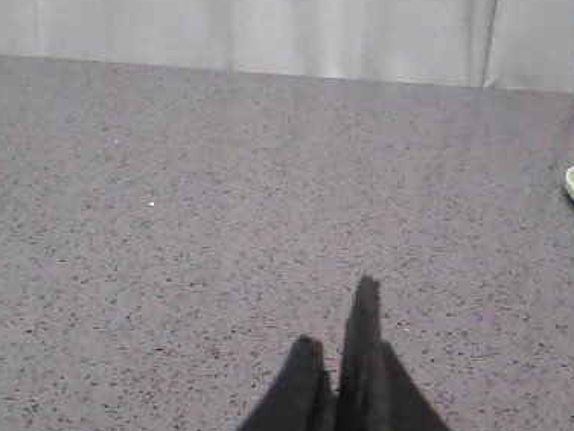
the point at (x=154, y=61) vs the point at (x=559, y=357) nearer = The point at (x=559, y=357)
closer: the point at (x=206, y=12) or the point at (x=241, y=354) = The point at (x=241, y=354)
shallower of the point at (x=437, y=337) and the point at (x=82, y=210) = The point at (x=437, y=337)
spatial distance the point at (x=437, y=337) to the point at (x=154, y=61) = 48.0 cm
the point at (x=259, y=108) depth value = 69.0 cm
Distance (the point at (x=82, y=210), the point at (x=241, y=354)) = 18.1 cm
